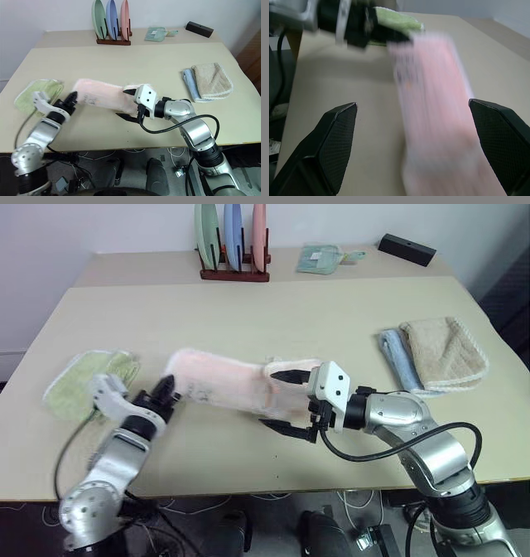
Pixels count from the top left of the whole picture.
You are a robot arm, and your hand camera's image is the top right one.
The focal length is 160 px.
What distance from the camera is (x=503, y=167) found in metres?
0.070

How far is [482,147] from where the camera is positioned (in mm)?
87

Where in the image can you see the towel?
[432, 81]

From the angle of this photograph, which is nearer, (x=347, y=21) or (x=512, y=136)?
(x=512, y=136)

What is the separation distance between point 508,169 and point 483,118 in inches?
1.09

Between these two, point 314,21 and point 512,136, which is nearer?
point 512,136

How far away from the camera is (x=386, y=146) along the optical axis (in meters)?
0.187

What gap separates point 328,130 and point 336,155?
0.042 ft

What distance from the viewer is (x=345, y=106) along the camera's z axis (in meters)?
0.092

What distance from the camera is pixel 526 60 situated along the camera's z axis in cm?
44.2

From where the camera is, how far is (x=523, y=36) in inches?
23.71

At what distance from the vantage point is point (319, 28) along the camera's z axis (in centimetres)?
21.1

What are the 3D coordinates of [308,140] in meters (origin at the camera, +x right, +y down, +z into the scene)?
(-0.034, 0.016, 0.060)

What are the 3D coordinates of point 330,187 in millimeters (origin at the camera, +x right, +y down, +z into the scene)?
(-27, 35, 63)

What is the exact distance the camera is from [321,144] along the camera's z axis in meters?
0.059

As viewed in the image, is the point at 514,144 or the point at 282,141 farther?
the point at 282,141

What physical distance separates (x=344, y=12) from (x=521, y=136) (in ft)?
0.701

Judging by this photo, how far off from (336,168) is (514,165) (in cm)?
7.3
